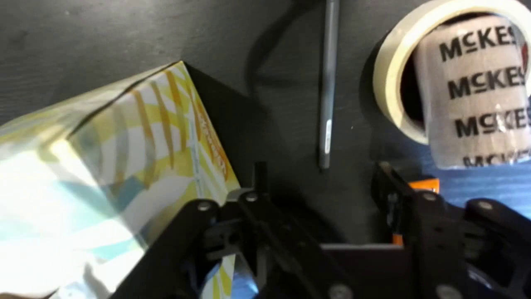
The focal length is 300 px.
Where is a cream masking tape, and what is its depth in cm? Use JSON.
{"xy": [432, 17], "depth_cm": 16.3}
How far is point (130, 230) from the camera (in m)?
0.095
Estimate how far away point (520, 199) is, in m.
0.251
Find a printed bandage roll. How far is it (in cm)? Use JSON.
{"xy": [467, 55], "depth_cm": 15.5}
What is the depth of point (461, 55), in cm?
15.5
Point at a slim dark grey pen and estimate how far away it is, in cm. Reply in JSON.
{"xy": [329, 35], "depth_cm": 19.1}
